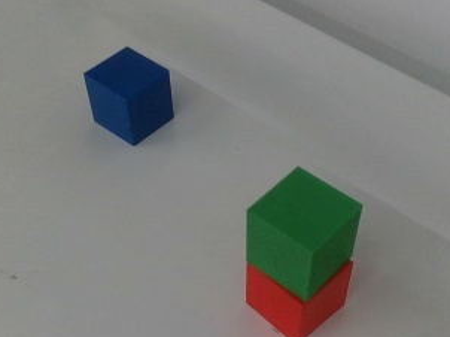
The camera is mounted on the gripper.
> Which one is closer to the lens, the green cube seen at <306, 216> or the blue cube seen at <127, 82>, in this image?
The green cube is nearer the lens.
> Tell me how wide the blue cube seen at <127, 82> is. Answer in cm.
Just about 7.7 centimetres.
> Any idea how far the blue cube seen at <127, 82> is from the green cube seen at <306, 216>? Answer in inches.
Straight line: 9.1 inches.
